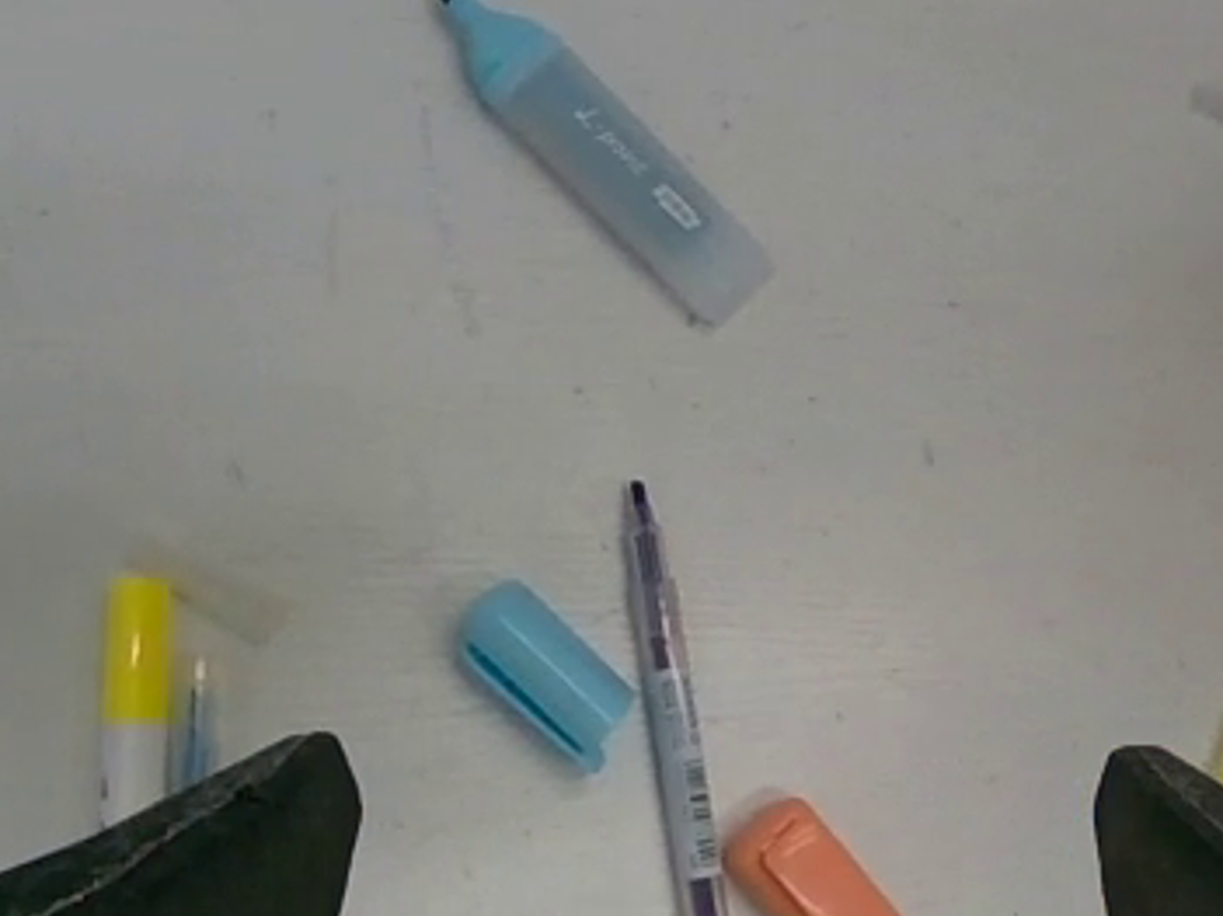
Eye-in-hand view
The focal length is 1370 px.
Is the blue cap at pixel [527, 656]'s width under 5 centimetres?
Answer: yes
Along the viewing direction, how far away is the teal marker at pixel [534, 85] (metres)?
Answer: Estimated at 0.321 metres.
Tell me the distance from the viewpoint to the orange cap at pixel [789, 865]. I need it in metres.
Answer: Roughly 0.310 metres.
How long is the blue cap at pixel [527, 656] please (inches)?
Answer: About 1.6 inches.
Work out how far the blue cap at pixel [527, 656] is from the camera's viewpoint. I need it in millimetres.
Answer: Its depth is about 295 millimetres.
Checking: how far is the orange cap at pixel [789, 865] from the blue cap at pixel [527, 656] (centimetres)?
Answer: About 7.5 centimetres apart.
